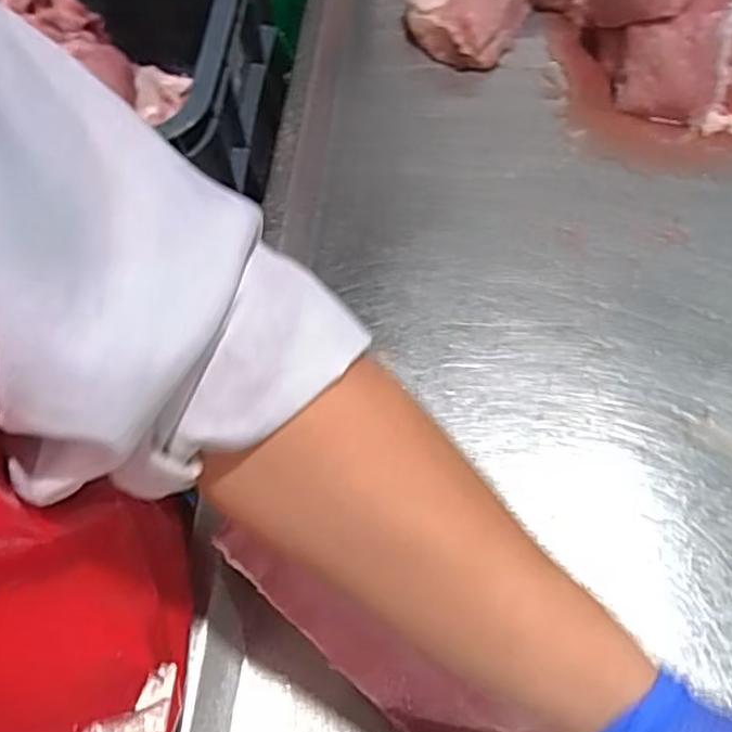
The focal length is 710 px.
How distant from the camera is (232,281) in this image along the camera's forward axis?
269 millimetres

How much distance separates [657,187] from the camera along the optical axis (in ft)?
2.362

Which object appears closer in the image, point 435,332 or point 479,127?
point 435,332

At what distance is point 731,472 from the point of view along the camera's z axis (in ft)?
1.809

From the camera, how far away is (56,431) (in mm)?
236

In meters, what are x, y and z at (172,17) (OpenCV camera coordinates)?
(-0.214, -0.389, 0.812)

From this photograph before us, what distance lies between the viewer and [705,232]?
67.9 centimetres

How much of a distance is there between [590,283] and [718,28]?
0.308 m

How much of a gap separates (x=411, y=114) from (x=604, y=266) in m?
0.282

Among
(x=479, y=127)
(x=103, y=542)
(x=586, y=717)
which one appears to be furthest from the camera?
(x=479, y=127)

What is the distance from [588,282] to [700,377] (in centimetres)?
13.2

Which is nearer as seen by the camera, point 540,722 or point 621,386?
point 540,722

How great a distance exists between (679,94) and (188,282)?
0.670 m

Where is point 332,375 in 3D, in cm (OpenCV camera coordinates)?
(-1.2, 0.4, 27.5)

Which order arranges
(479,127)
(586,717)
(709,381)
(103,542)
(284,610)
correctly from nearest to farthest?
(586,717) < (103,542) < (284,610) < (709,381) < (479,127)

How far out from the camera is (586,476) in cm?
55.2

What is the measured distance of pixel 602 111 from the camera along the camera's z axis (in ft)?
2.564

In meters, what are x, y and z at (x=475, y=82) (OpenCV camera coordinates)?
(0.127, -0.324, 0.812)

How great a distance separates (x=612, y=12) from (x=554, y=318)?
1.288ft

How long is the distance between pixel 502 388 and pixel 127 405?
1.361 ft

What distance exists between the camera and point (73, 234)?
0.227 m

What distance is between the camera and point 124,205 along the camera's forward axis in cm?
24.7

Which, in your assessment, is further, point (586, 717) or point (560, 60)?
point (560, 60)
